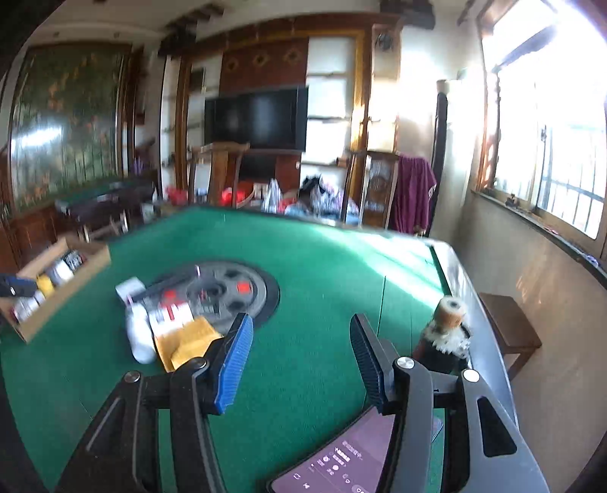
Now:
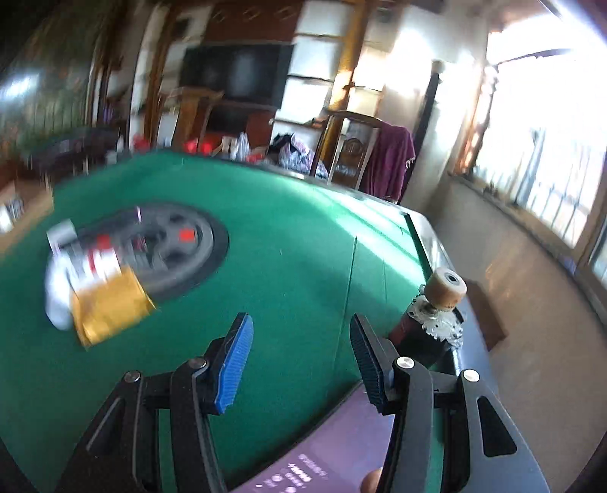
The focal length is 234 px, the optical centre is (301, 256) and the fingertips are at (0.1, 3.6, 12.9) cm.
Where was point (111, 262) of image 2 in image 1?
[186, 312]
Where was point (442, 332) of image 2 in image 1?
[450, 347]
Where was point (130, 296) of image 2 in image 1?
[208, 337]
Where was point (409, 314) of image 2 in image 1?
[422, 336]
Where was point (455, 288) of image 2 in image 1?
[455, 311]
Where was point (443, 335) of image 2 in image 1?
[451, 349]
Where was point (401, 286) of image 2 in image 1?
[426, 315]
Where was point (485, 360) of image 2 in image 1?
[500, 369]
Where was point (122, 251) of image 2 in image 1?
[192, 303]
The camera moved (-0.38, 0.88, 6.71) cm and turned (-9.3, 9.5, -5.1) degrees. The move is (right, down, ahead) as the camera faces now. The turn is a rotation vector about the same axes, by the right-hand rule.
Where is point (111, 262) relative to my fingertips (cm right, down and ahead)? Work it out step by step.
Same point in image 1: (186, 312)
Lens distortion: too large to triangulate
Depth by eye ~ 16.8 cm
Right of the camera ~ -18.1 cm
Down from the camera ~ 0.6 cm
Offset = (right, down, depth) - fingertips = (-18.1, 0.6, 16.8) - (0.1, 3.6, 12.9) = (-18.2, -3.0, 3.9) cm
Between the fingers? no
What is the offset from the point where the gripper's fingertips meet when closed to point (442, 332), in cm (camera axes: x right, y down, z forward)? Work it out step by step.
Same point in image 1: (450, 347)
Lens distortion: too large to triangulate
Depth by eye ~ 15.5 cm
Right of the camera ~ 11.3 cm
Down from the camera ~ 6.1 cm
Offset = (right, down, depth) - fingertips = (11.3, 6.1, 15.5) - (0.1, 3.6, 12.9) = (11.2, 2.5, 2.6) cm
Between the fingers? no
